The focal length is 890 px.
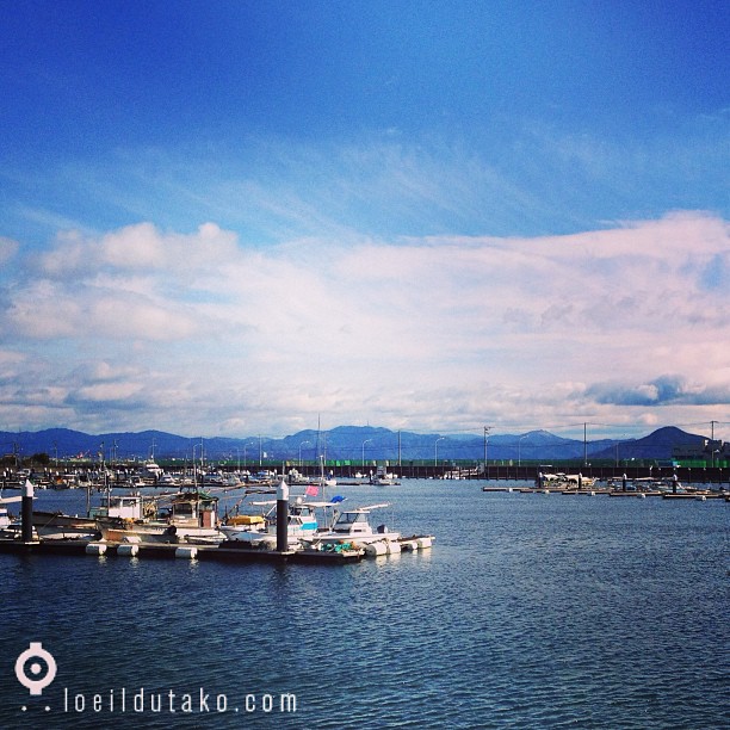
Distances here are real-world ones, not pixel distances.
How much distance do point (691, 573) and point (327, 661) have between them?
121 ft

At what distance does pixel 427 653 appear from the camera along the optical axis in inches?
1531

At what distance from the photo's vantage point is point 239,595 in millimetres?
52750

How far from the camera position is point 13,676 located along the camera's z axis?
35188 millimetres

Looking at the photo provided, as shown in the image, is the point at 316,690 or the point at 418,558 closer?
the point at 316,690

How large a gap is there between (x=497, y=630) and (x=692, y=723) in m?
14.2

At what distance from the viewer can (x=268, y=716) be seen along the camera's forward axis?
101ft

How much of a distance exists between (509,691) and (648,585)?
27.8 meters

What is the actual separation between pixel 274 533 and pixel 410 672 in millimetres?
43420

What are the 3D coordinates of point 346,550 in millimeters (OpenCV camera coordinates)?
(-1379, 13836, 66625)

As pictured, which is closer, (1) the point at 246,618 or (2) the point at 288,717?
(2) the point at 288,717

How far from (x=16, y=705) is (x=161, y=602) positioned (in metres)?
18.9

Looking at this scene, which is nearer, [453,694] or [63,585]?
[453,694]

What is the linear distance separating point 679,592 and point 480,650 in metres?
21.5

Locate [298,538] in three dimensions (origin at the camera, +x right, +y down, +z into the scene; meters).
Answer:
(-5.31, 13.92, 71.62)

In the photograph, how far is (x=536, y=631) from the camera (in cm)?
4334

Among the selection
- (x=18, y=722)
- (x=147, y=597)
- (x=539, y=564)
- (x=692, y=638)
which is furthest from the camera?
(x=539, y=564)

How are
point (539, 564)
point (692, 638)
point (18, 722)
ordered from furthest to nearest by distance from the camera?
point (539, 564) → point (692, 638) → point (18, 722)

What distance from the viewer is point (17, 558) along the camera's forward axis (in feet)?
229

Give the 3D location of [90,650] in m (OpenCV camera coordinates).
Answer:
(-12.04, 12.51, 39.12)

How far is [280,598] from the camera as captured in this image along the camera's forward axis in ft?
171

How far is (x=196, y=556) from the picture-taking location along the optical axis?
6850 cm

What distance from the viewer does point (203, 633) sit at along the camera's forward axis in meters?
42.4
